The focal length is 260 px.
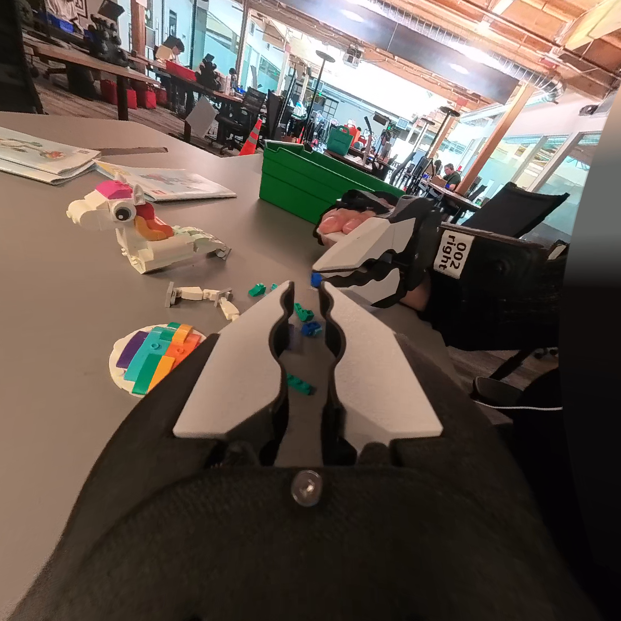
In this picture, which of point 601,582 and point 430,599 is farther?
point 601,582

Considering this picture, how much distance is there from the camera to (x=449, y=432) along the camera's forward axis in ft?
0.211

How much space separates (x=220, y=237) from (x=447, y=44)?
21.062 ft

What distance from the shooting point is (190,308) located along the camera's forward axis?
229 mm

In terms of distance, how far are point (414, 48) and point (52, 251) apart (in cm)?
679.5

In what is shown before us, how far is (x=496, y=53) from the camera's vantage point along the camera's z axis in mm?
4192

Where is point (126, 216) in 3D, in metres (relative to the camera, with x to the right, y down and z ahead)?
(-0.139, -0.071, 0.197)

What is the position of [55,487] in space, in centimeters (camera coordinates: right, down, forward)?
(-11.3, 7.9, 11.6)

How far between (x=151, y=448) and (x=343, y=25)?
6.961 m

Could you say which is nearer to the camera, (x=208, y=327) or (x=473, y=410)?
(x=473, y=410)

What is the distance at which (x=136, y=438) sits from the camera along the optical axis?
0.203 feet

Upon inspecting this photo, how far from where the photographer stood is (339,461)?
6.69 inches

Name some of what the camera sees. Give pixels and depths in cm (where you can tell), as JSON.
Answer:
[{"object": "green bin", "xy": [312, 181], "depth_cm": 47.9}, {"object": "brick", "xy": [315, 278]}, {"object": "grey table", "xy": [67, 319], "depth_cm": 18.0}]

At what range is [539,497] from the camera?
25.4 centimetres

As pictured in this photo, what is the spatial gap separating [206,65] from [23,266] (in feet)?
15.939

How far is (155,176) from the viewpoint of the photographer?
0.423 metres

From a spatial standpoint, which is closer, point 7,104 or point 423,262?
point 423,262

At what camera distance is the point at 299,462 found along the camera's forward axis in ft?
0.527
